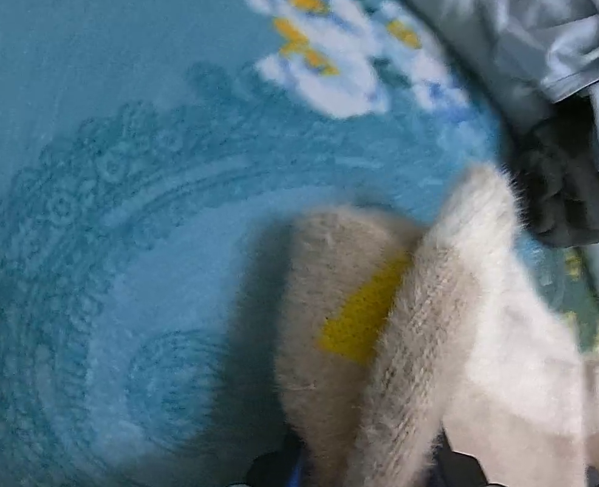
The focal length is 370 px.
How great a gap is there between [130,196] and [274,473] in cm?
9.8

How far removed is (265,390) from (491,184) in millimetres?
116

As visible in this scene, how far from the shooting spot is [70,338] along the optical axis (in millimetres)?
100

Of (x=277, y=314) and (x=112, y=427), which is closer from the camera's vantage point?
(x=112, y=427)

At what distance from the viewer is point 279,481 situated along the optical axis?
0.251ft

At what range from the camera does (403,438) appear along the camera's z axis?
0.283ft

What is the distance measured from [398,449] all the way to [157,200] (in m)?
0.111

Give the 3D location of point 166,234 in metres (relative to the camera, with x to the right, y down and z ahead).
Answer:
(-0.046, -0.005, 0.124)

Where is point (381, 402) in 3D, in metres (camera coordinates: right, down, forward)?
(0.022, 0.043, 0.093)

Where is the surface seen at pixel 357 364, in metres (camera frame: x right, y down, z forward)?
(0.018, 0.037, 0.109)

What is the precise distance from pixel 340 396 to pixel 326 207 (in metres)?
0.084

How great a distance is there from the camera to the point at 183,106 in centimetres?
13.5

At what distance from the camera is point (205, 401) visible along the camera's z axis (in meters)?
0.118

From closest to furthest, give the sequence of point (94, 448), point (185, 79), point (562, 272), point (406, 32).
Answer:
point (94, 448) < point (185, 79) < point (406, 32) < point (562, 272)

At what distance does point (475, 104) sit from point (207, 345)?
251 millimetres

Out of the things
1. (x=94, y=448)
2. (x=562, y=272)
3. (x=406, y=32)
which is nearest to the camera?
(x=94, y=448)

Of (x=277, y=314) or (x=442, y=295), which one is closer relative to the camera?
(x=442, y=295)

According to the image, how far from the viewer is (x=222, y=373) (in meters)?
0.124

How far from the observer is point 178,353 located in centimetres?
11.8

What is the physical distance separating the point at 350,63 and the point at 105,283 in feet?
0.526

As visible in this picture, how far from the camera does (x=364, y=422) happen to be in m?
0.092

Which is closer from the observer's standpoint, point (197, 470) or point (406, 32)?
point (197, 470)

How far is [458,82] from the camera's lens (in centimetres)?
24.1
